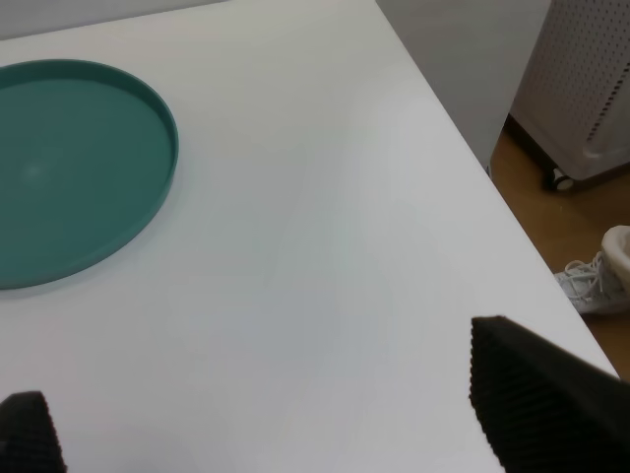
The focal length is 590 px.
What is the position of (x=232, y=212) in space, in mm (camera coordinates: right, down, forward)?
(-56, -20, 414)

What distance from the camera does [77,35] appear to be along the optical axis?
1.829 ft

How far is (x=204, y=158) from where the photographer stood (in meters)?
0.45

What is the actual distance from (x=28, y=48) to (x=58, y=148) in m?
0.16

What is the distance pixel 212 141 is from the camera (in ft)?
1.51

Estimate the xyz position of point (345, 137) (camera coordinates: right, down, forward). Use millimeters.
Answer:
(25, -79, 456)

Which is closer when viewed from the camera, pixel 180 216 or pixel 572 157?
pixel 180 216

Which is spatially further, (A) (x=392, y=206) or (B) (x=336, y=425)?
(A) (x=392, y=206)

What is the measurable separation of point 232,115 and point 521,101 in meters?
1.11

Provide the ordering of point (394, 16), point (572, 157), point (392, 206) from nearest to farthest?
point (392, 206) < point (394, 16) < point (572, 157)

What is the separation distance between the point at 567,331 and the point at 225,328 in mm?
199

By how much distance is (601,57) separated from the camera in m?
1.12

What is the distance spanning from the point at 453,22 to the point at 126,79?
41.8 cm

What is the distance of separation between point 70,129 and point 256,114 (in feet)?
0.48

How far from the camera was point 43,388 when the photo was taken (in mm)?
337

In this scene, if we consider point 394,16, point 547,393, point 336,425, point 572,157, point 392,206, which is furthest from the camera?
point 572,157

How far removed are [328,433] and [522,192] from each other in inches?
49.94

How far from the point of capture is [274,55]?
527mm

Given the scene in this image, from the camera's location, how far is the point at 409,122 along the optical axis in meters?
0.46

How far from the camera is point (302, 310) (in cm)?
36.0

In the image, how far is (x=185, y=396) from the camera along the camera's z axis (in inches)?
13.01

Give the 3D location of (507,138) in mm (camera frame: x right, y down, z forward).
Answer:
(513, -269, 1574)
